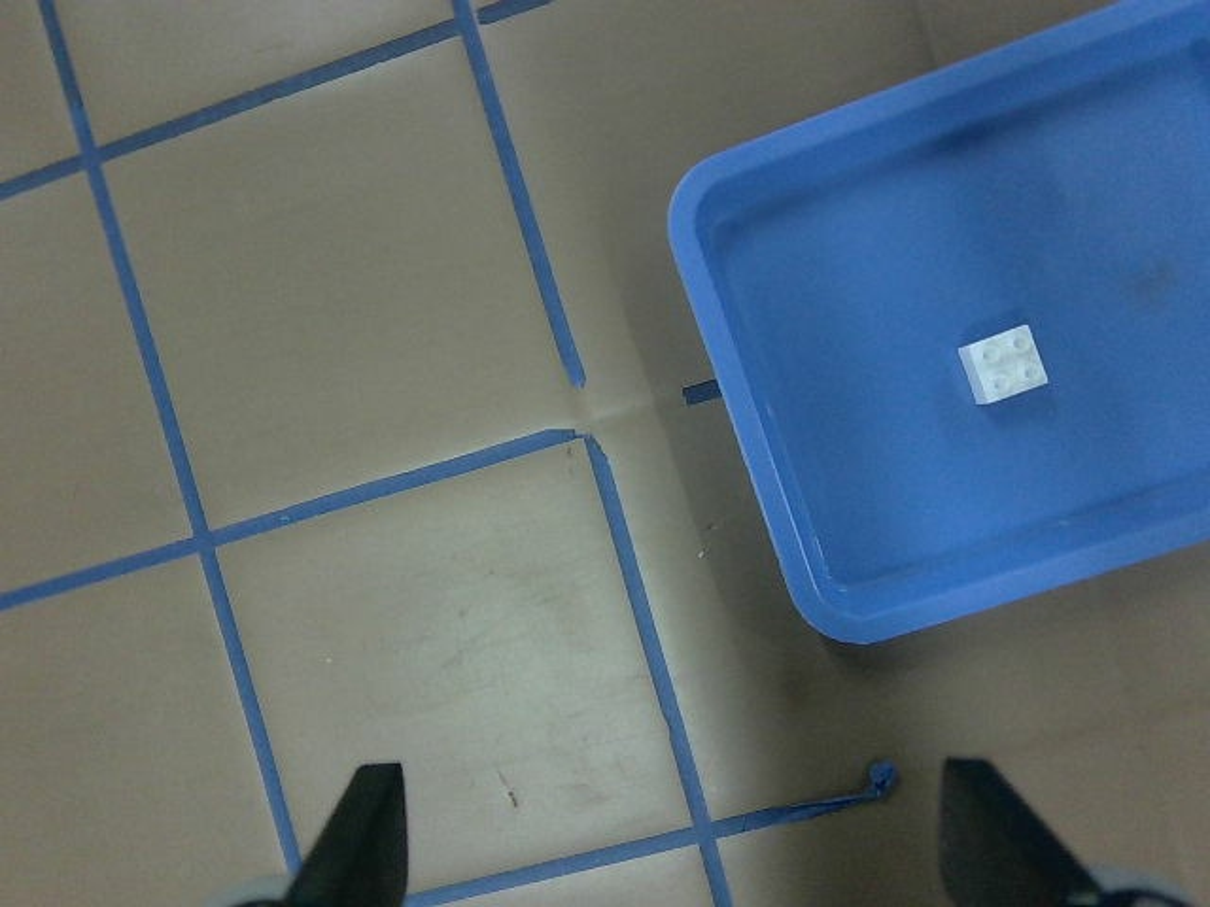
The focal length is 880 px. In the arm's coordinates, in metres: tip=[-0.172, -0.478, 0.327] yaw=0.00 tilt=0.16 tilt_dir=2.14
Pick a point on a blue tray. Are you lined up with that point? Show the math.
Blue tray: pixel (1023, 184)
Going straight down, the gripper lands at: (690, 570)
Offset right in the picture ≈ 0.184 m
Offset up in the picture ≈ 0.207 m
Picture right, in the arm's axes = (cos(yaw), sin(yaw)) = (cos(0.00), sin(0.00)) = (1.000, 0.000)
Picture up, in the arm's axes = (-sin(yaw), cos(yaw)) = (0.000, 1.000)
Move = offset right × picture right + offset up × picture up = 0.184 × (1.000, 0.000) + 0.207 × (0.000, 1.000) = (0.184, 0.207) m
New position = tip + move = (-0.172, -0.478) + (0.184, 0.207) = (0.012, -0.271) m
Length of the move = √(0.184² + 0.207²) = 0.277 m
Lined up (within 0.02 m)? 0.277 ≥ 0.02, so no
